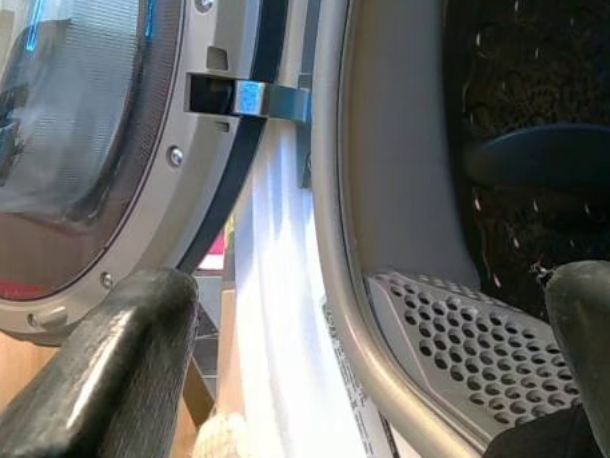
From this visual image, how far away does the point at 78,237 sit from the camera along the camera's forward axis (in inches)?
13.01

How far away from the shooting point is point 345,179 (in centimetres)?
24.7

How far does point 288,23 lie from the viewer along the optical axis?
0.861ft

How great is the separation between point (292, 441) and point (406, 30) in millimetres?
202

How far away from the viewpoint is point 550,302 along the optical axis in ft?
0.319

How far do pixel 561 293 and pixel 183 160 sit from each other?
0.215m

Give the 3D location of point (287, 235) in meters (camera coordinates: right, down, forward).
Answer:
(-0.009, 0.004, 0.280)

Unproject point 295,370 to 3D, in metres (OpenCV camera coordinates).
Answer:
(-0.005, 0.068, 0.258)

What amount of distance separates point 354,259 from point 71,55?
17.8 cm

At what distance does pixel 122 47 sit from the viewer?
10.91 inches

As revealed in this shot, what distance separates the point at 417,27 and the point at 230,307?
0.179 m

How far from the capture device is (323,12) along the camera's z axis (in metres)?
0.248

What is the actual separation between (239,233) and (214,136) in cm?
5.8

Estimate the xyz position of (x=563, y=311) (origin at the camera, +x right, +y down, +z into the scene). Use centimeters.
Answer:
(4.5, 1.4, 9.4)

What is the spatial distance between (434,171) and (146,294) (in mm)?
225

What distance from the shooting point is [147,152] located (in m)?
0.287

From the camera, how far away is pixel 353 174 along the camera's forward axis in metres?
0.251

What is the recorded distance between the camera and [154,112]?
0.279 meters
